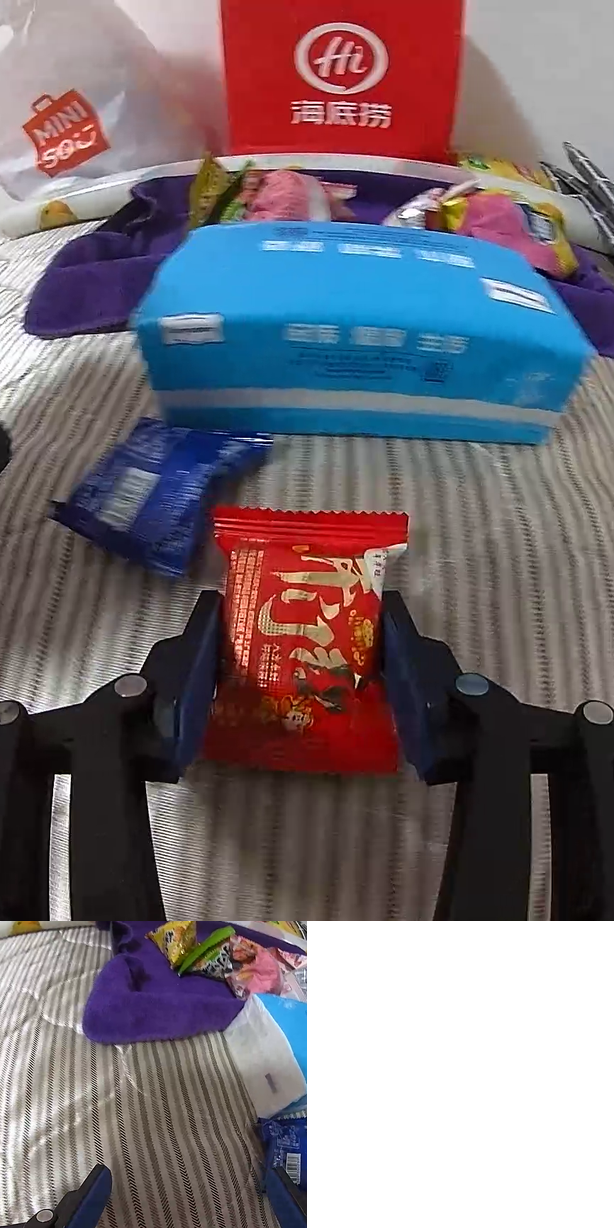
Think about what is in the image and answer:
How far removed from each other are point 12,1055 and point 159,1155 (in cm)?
13.4

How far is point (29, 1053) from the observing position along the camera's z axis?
16.4 centimetres

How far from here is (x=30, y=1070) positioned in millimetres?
156

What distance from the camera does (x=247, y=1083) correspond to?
0.175m

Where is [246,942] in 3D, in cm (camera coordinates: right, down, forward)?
(8.0, -12.7, 18.5)

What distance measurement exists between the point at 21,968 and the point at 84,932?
0.355 feet

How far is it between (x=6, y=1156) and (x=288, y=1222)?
15.7 cm

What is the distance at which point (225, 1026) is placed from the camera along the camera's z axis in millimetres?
195

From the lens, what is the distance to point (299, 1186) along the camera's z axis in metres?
0.124

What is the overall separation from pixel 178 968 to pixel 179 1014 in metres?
0.100

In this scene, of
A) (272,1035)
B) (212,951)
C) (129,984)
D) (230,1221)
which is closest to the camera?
(230,1221)

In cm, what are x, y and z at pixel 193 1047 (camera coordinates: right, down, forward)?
(3.3, -2.3, 19.1)

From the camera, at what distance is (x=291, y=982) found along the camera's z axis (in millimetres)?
228

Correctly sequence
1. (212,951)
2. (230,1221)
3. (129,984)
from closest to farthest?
(230,1221)
(129,984)
(212,951)

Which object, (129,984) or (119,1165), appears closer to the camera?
(119,1165)

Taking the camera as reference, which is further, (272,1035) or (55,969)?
(55,969)

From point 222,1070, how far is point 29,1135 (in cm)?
15.0

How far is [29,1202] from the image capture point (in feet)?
0.362

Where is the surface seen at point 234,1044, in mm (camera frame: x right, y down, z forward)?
(67, -27, 190)

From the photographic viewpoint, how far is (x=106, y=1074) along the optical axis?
16.4 cm

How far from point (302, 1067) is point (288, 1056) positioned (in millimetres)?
12

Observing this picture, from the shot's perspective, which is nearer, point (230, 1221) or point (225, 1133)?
point (230, 1221)

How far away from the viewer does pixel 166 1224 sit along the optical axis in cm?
11.5
